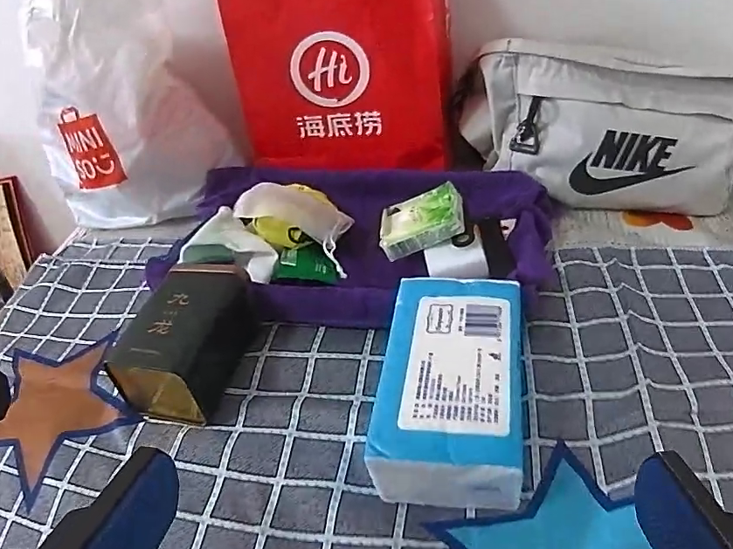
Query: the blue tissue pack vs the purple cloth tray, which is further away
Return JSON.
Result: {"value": "purple cloth tray"}
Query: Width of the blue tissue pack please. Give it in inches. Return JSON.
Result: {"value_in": 3.4}
